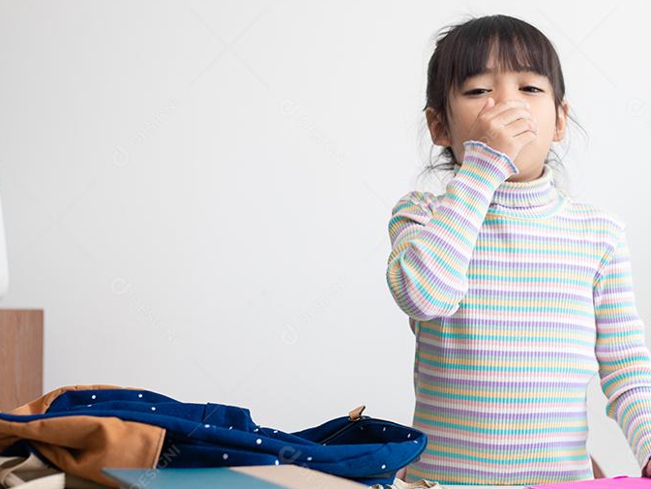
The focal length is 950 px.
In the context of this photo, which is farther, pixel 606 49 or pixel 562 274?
pixel 606 49

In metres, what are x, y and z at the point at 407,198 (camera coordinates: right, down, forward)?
(0.11, -0.06, 1.24)

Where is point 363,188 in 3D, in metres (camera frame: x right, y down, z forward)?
(0.07, -0.11, 1.84)

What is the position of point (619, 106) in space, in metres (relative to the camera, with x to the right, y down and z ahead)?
(0.58, -0.27, 1.84)

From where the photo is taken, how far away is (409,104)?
6.07 feet

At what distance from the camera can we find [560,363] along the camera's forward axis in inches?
45.8

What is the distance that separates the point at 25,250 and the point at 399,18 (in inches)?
33.0

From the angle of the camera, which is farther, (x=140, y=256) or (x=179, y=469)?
(x=140, y=256)

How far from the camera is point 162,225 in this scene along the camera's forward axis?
1.83 metres

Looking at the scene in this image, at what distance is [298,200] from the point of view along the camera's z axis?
1.84 metres

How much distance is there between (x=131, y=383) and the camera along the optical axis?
1811 mm

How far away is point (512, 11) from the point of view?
6.07 feet

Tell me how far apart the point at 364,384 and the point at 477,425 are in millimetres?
679

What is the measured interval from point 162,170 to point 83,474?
112cm

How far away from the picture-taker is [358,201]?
1.84 m

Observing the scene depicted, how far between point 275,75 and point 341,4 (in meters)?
0.19

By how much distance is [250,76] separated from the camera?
184 centimetres

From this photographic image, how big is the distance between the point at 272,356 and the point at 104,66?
0.64 meters

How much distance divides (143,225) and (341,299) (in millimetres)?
400

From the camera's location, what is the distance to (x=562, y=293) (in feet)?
3.88

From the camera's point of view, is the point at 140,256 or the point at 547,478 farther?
the point at 140,256

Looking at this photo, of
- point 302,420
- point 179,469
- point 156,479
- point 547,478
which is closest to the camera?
point 156,479

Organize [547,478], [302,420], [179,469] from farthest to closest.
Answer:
[302,420]
[547,478]
[179,469]
